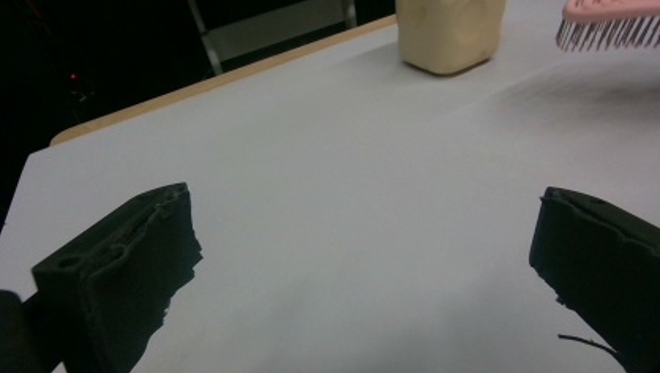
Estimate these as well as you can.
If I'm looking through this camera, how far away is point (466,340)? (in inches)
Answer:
5.9 inches.
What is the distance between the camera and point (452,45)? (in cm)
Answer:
31.5 centimeters.
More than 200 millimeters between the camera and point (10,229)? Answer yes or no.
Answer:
Yes.
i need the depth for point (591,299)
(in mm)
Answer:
74 millimeters.
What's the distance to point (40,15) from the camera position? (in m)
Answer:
1.317 meters.
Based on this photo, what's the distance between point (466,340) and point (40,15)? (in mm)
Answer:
1813 millimeters.
